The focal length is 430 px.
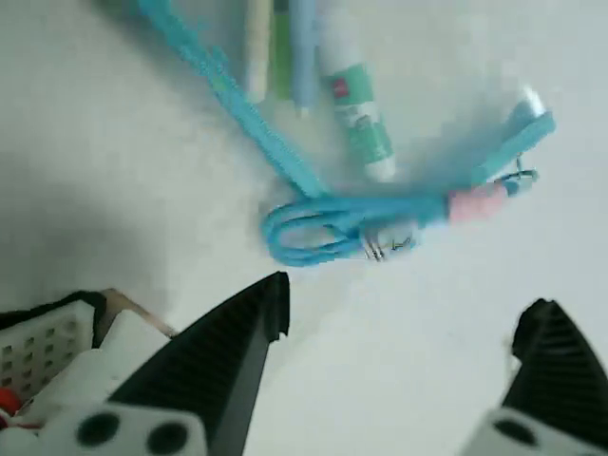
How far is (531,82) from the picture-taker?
0.831 ft

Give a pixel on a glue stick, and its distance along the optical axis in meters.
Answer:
(356,108), 0.229 meters

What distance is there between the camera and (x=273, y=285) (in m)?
0.128

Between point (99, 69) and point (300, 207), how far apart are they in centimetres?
11.9

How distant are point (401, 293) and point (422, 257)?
25mm

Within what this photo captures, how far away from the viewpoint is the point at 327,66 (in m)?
0.226

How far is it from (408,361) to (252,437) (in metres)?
0.110

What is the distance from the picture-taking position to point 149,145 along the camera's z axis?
216mm

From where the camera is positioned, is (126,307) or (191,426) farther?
(126,307)

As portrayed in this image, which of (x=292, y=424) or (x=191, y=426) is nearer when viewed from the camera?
(x=191, y=426)

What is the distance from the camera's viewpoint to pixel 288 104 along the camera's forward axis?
0.743ft

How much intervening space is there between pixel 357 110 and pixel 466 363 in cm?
18.3

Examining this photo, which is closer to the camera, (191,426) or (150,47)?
(191,426)

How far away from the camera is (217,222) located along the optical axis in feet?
0.760

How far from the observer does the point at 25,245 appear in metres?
0.215

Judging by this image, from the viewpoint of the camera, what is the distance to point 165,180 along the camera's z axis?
0.221m

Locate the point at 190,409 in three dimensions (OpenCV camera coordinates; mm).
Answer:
(-23, 34, 81)

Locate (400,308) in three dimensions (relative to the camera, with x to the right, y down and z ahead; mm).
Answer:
(55, 50, 269)
